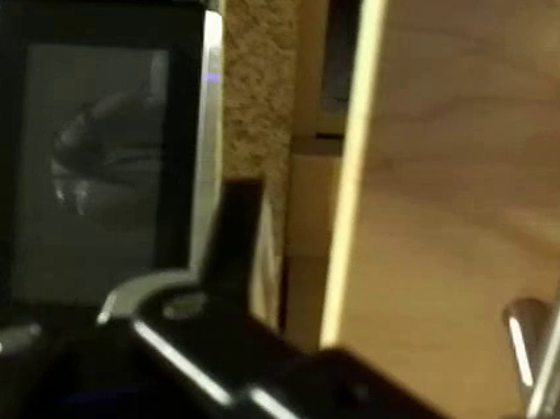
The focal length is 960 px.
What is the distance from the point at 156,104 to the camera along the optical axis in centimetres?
98.0

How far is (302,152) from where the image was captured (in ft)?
1.763

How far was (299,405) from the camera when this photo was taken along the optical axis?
9.2 cm

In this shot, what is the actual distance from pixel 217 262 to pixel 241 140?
396mm

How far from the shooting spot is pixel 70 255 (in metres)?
1.002

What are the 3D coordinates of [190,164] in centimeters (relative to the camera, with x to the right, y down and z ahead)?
(-9.0, -4.7, 99.0)

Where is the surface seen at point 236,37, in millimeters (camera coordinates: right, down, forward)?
(-22, -87, 480)

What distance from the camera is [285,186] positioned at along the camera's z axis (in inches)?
21.48

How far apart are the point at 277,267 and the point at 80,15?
0.495 metres

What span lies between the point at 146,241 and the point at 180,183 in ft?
0.224

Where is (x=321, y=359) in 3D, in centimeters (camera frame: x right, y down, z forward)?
(0.4, 1.5, 9.9)

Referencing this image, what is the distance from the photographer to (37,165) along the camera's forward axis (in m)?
0.987

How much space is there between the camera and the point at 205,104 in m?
0.977

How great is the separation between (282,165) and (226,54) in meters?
0.077

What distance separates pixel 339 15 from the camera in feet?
1.589

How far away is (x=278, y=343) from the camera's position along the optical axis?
10.8 centimetres

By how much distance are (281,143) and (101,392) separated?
0.414m
